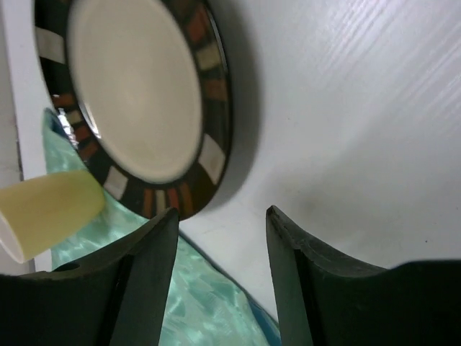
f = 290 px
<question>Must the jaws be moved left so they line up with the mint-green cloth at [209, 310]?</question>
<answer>yes</answer>
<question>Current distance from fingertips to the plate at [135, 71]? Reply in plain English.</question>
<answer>The distance from the fingertips to the plate at [135, 71] is 14.4 centimetres.</answer>
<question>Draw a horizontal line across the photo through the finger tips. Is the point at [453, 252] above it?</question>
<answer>No.</answer>
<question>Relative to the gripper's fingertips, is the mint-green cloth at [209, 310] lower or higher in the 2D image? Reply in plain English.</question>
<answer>In the 2D image, the mint-green cloth at [209, 310] appears lower than the gripper's fingertips.</answer>
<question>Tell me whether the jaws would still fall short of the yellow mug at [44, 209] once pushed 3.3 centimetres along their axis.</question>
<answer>yes</answer>
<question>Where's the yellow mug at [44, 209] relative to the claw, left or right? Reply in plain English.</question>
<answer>With respect to the fingers, the yellow mug at [44, 209] is located on the left.</answer>
